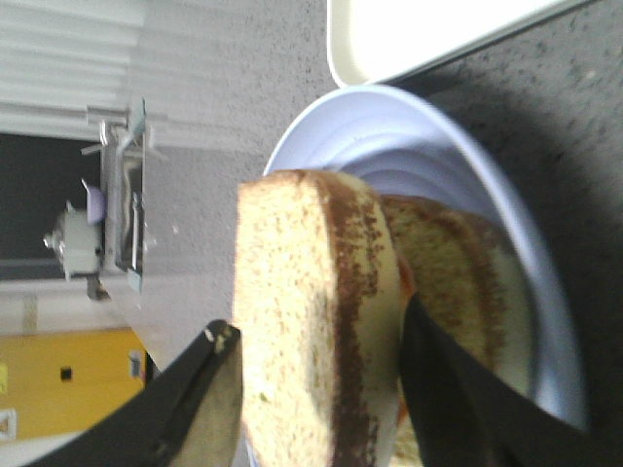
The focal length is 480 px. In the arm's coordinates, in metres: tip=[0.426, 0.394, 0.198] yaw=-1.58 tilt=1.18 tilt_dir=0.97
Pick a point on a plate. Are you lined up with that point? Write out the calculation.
Plate: at (377, 133)
Where the gripper would land if lowered vertically: (329, 353)
Gap right in the picture ≈ -0.052 m, after correcting for the viewing angle (in raw pixels, the point is right of the landing spot)
Gap up in the picture ≈ 0.083 m
Picture right, in the arm's axes = (cos(yaw), sin(yaw)) = (cos(-1.58), sin(-1.58)) = (-0.009, -1.000)
Picture up, in the arm's axes = (-sin(yaw), cos(yaw)) = (1.000, -0.009)
Move = gap right × picture right + gap up × picture up = -0.052 × (-0.009, -1.000) + 0.083 × (1.000, -0.009) = (0.083, 0.051) m
Target = tip + move = (0.426, 0.394) + (0.083, 0.051) = (0.509, 0.445) m
Distance to move = √(0.083² + 0.051²) = 0.097 m
Lined up (within 0.02 m)? 0.097 ≥ 0.02, so no
